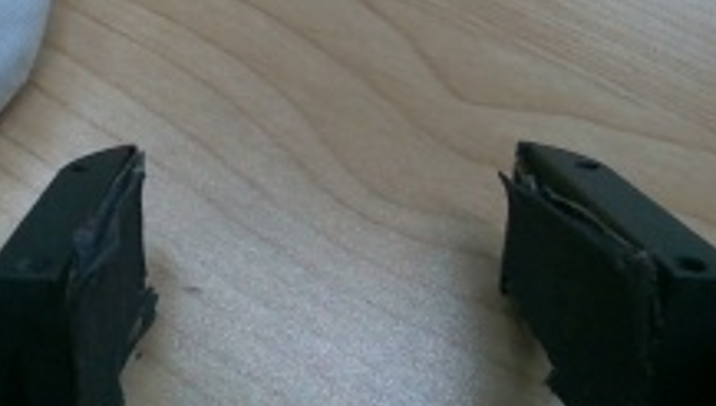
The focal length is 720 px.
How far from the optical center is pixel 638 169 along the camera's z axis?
0.13 meters

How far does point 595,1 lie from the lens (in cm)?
14.3

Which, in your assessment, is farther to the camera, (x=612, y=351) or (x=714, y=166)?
(x=714, y=166)

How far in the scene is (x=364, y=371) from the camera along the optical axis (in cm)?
10.6

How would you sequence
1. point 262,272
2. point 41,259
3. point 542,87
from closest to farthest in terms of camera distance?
point 41,259 → point 262,272 → point 542,87

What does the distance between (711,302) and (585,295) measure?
0.01 m

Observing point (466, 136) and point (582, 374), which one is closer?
point (582, 374)

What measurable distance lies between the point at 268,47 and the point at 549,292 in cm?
7.0

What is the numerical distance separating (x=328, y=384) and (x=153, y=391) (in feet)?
0.08

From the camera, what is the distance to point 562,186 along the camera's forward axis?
0.282 ft

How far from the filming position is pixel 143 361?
0.337ft

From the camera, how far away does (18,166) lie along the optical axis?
4.51 inches

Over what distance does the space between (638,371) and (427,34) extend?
0.264 ft

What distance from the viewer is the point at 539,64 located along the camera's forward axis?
5.31 inches

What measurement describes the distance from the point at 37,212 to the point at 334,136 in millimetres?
61

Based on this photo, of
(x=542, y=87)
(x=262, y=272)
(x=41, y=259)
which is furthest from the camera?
(x=542, y=87)

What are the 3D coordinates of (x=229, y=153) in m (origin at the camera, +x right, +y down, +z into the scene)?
(-0.022, -0.008, 0.120)

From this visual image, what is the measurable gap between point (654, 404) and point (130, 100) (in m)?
0.09

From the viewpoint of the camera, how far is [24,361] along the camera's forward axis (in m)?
0.06

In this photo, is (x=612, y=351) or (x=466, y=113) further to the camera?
(x=466, y=113)

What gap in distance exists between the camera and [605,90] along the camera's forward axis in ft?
0.44

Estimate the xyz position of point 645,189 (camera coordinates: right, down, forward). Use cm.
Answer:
(4.7, -0.2, 12.5)

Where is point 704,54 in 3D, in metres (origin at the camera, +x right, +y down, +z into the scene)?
(0.063, -0.028, 0.139)
